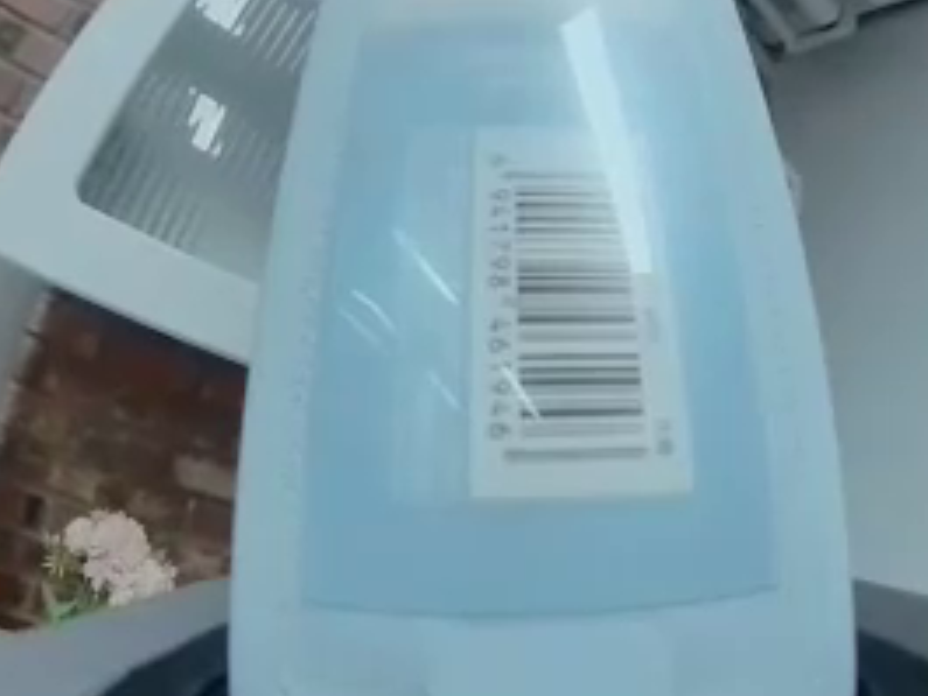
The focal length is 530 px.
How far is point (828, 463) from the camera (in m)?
0.064
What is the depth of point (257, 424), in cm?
6.3
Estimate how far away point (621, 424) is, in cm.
6.3
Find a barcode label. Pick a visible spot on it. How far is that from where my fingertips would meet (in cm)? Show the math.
Where the fingertips would meet: at (564, 538), depth ≈ 11.0 cm
Barcode label: at (576, 372), depth ≈ 6.6 cm
Forward = object depth − fingertip depth = 6.6 − 11.0 = -4.4 cm
Right of the fingertips ≈ -0.2 cm
Down from the fingertips ≈ -4.4 cm
Distance = √(forward² + right² + down²) = √((-4.4)² + (-0.2)² + (-4.4)²) = 6.2 cm
